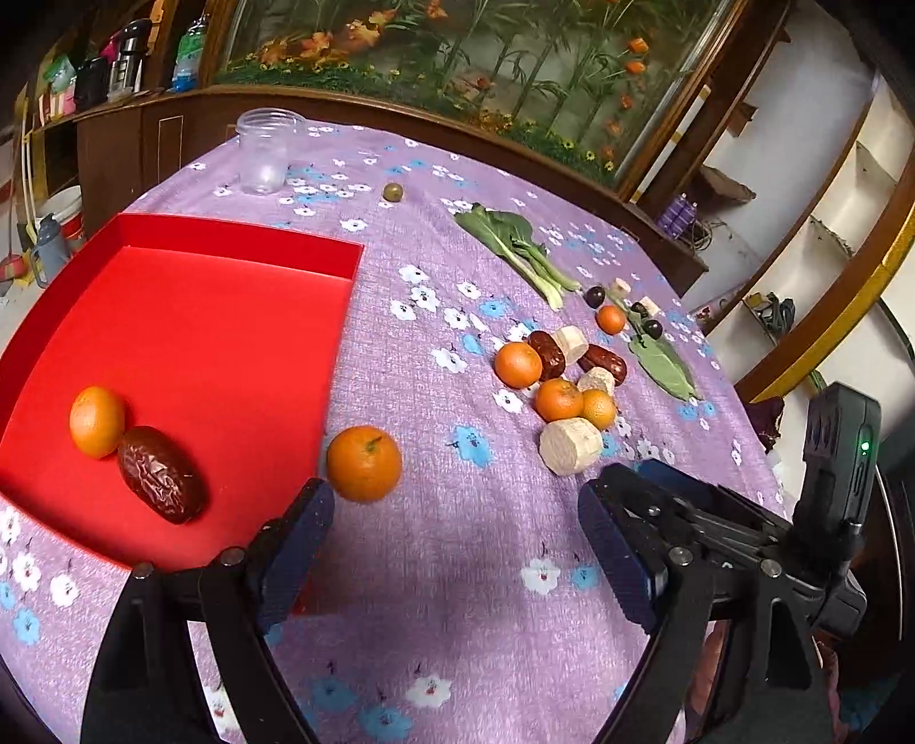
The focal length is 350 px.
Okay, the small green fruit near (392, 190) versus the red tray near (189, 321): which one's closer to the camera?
The red tray
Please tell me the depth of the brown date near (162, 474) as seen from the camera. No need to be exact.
Around 4 in
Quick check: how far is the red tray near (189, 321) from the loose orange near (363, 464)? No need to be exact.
Around 6 in
